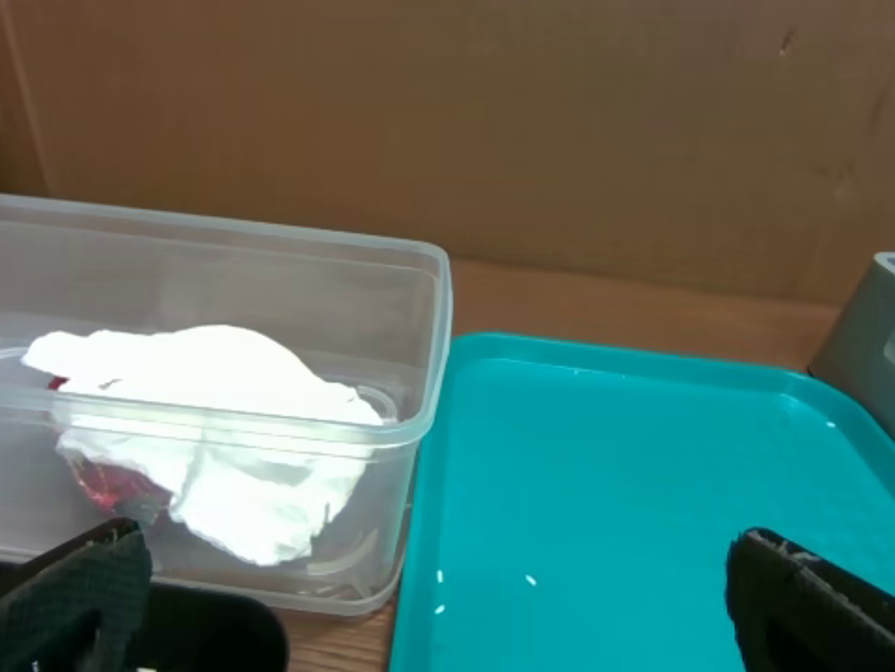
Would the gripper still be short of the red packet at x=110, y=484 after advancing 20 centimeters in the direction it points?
No

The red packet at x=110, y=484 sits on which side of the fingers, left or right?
left

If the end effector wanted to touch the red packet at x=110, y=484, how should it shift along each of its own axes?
Left: 13.8 centimeters, down: 9.3 centimeters, forward: 12.8 centimeters

